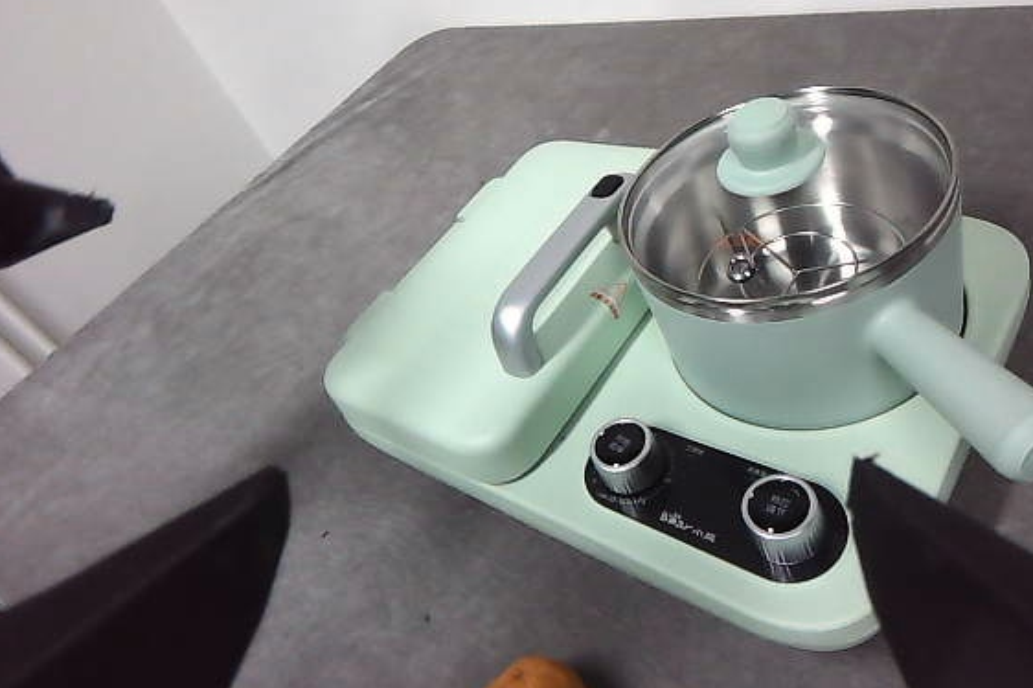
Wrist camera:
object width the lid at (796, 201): 0.097 meters
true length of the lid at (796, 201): 0.152 meters
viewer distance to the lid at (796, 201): 0.389 meters
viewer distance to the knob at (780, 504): 0.359 meters
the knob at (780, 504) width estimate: 0.030 meters
